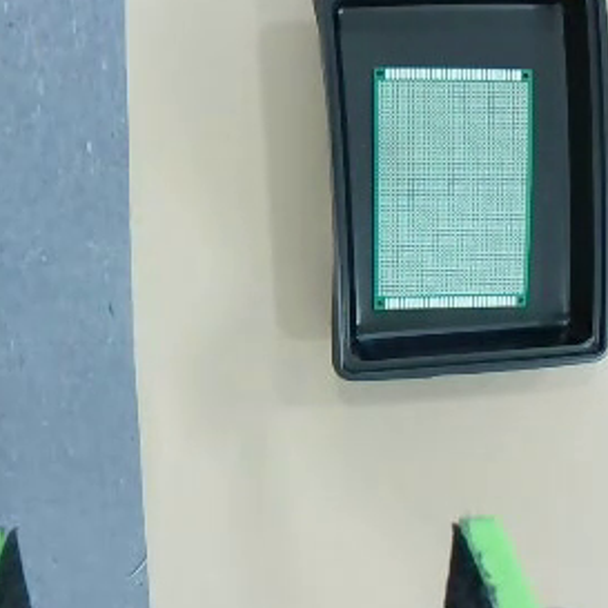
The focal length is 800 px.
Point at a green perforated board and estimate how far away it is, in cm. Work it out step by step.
Pixel: (450, 125)
Edges: (454, 70), (454, 308)
Size in the image = 308 − 70 = 238 px
Actual size ≈ 11.9 cm
Distance from the camera = focal length × actual size ÷ size in the image = 800 × 11.9 ÷ 238 = 40.0 cm
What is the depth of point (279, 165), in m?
0.39
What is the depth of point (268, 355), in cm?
41.0
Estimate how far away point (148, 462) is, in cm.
42.6
